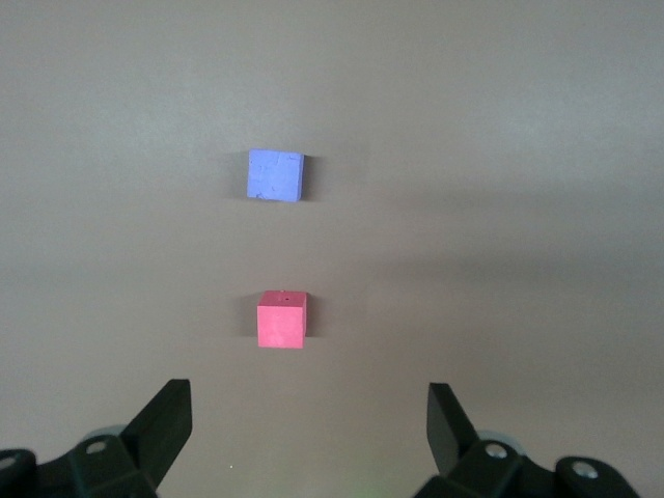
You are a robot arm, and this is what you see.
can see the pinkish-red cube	Yep
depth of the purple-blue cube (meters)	0.485
